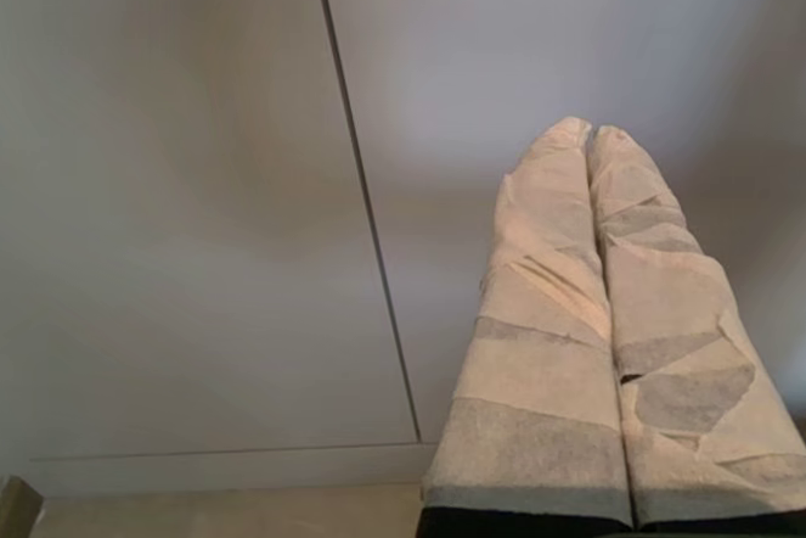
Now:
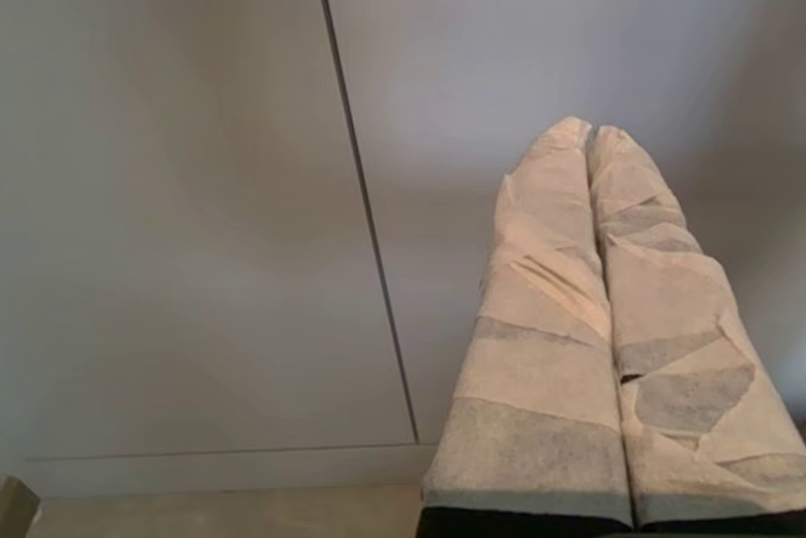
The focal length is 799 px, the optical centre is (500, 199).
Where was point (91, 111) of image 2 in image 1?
[91, 112]
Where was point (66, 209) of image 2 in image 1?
[66, 211]
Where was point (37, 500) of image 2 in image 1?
[40, 500]
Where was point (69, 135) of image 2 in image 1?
[69, 137]
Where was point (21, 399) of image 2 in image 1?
[23, 400]
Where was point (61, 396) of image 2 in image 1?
[63, 396]
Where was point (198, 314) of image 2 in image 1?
[199, 315]
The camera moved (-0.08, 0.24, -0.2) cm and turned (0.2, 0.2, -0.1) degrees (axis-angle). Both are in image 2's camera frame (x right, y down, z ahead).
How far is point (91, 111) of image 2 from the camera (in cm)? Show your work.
In image 1: (91, 112)
Lens distortion: small
With the camera's turn undone = (91, 112) rotated by (-0.2, -0.2, 0.1) degrees = (88, 114)
Parallax in x = 88 − 91 = -3 px, too small to triangulate
Depth by eye ≈ 54.1 cm
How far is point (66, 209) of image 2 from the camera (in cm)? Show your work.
In image 1: (66, 211)
Lens distortion: small
With the camera's turn undone = (66, 211) rotated by (-0.2, -0.2, 0.1) degrees = (62, 213)
Parallax in x = 62 − 66 = -4 px, too small to triangulate
Depth by eye ≈ 60.5 cm
